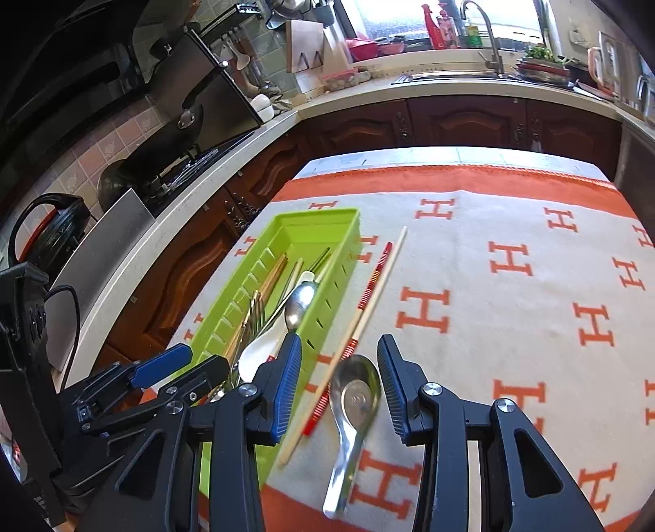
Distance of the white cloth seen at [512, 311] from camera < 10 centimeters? No
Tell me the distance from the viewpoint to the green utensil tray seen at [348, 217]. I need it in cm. 27.4 centimeters
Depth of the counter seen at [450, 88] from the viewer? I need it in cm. 49.0 centimeters
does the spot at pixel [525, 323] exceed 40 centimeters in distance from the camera No
